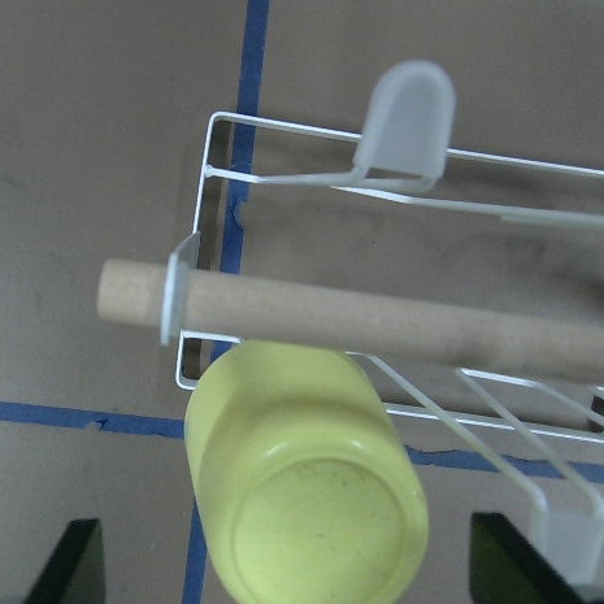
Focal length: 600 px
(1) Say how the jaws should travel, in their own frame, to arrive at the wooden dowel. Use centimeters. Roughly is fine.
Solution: left by 1, up by 6, back by 3
